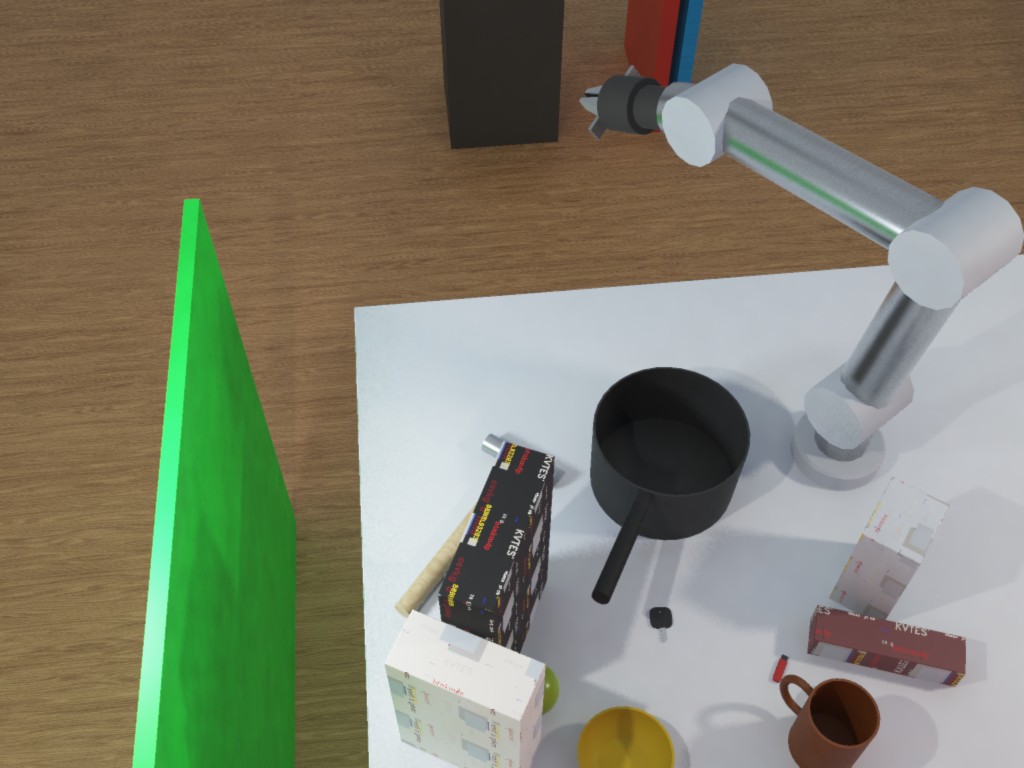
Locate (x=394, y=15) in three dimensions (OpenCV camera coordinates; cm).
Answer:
(-33.0, -103.4, 318.1)

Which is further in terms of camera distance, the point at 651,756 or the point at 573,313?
the point at 573,313

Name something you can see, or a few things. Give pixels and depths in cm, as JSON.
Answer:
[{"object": "plug", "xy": [780, 669], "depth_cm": 136.7}, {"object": "box", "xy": [465, 696], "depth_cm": 111.3}]

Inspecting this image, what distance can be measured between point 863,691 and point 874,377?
0.365 meters

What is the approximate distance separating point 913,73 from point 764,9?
458 mm

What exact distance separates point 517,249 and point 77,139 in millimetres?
1175

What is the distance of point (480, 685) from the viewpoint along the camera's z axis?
1.120 meters

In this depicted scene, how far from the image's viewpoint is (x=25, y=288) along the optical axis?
2574mm

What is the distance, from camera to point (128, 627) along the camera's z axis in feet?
6.838

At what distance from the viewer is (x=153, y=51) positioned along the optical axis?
3.082m

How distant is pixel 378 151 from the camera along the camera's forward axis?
9.346 ft

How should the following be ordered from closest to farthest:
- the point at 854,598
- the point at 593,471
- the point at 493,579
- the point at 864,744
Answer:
the point at 493,579, the point at 864,744, the point at 854,598, the point at 593,471

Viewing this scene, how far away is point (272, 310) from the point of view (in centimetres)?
253.7

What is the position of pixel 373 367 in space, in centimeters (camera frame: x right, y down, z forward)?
(-20.1, -2.4, 164.4)

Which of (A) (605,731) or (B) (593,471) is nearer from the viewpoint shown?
(A) (605,731)

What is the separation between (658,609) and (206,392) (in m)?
0.638

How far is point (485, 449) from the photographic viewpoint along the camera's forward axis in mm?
1541

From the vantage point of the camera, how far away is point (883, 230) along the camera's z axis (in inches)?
47.95
